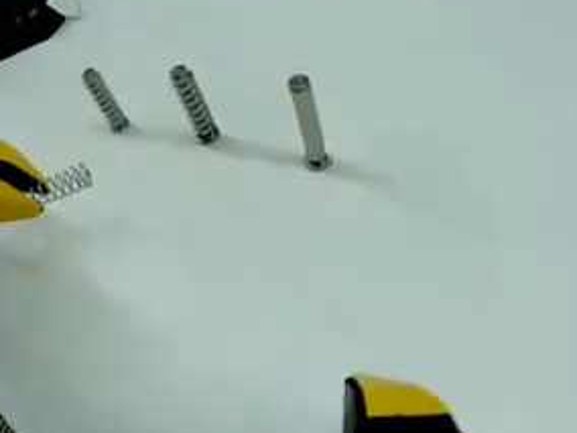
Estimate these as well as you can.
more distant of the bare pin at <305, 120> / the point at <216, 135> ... the point at <216, 135>
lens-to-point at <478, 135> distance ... 23.9 centimetres
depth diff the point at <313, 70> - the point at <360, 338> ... 13.2 centimetres
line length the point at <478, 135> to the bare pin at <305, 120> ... 10.9 centimetres
